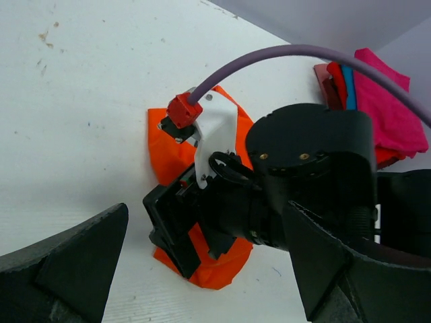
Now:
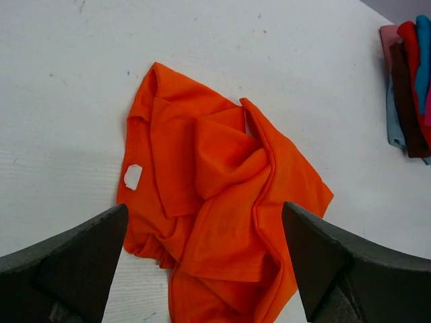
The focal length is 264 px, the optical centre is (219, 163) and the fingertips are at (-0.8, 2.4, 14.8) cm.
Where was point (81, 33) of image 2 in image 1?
[43, 93]
